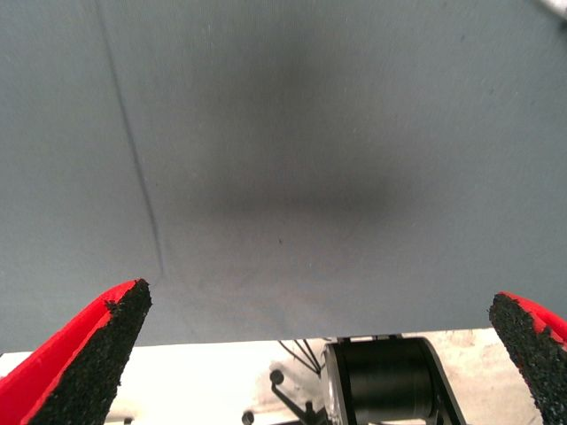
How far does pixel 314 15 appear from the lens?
140 millimetres

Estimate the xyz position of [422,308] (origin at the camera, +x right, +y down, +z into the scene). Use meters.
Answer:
(0.091, 0.063, 0.234)

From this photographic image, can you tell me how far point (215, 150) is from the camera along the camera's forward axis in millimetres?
167

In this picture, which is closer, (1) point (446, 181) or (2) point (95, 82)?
(2) point (95, 82)

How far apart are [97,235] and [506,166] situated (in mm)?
224

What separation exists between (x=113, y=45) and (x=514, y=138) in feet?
0.63

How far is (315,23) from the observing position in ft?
0.46

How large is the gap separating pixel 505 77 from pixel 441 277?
0.400ft

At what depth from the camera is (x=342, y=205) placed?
189 millimetres

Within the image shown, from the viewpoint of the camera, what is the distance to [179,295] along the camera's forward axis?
21.4cm

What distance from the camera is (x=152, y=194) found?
0.18m

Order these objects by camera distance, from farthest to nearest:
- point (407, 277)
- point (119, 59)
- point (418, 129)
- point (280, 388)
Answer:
point (280, 388), point (407, 277), point (418, 129), point (119, 59)

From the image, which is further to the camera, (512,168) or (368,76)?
(512,168)

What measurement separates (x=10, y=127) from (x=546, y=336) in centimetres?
21.1

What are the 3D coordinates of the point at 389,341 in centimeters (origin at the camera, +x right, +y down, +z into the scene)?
(16.2, 20.3, 55.7)

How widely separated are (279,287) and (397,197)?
90 mm

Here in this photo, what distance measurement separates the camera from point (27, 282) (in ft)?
0.66

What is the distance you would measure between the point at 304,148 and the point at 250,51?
0.164ft

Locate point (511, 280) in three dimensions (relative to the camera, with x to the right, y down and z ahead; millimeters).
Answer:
(148, 43, 227)

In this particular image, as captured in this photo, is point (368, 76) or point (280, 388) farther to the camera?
point (280, 388)

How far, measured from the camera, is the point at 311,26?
5.59 inches

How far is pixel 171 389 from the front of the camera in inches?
64.71

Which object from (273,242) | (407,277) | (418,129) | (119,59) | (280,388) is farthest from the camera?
(280,388)
